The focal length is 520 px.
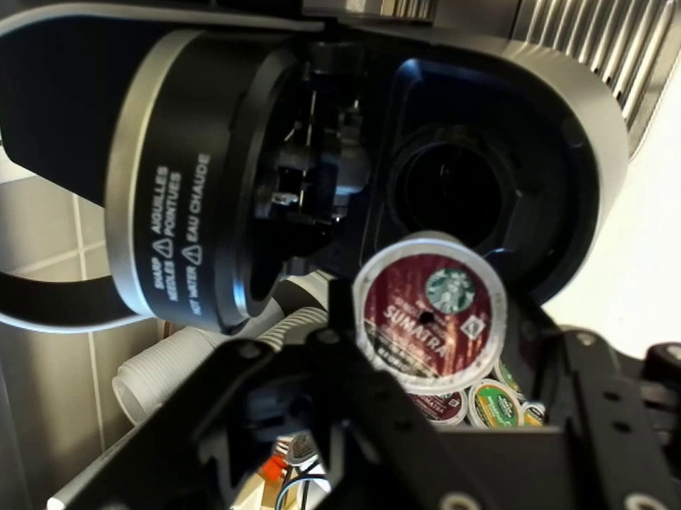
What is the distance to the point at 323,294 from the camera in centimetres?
66.7

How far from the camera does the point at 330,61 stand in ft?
0.692

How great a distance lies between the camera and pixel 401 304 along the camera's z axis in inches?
6.38

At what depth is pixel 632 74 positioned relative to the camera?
15.43 inches

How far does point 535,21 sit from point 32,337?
593mm

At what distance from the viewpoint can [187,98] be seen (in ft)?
0.497

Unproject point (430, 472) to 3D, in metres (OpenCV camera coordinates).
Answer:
(0.013, 0.031, 0.075)

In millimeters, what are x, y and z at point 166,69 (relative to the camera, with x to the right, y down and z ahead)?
(-53, -56, 156)

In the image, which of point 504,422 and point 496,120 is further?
point 504,422

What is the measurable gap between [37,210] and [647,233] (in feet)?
1.872

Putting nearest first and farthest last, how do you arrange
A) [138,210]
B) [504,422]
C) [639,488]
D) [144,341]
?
[639,488] < [138,210] < [504,422] < [144,341]

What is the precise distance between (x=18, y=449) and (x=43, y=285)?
0.535m

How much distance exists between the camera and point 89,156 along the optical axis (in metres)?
0.282

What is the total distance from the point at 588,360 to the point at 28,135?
12.97 inches

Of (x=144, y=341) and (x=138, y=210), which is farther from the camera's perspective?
(x=144, y=341)

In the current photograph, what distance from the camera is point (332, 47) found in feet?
0.683

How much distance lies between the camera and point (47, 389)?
62.1 cm

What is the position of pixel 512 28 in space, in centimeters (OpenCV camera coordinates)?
(13.8, -18.2, 42.3)

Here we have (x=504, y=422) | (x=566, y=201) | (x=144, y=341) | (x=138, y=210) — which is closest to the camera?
(x=138, y=210)

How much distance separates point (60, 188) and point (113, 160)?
1.455 ft

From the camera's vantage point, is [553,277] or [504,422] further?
[504,422]

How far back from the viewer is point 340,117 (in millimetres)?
228
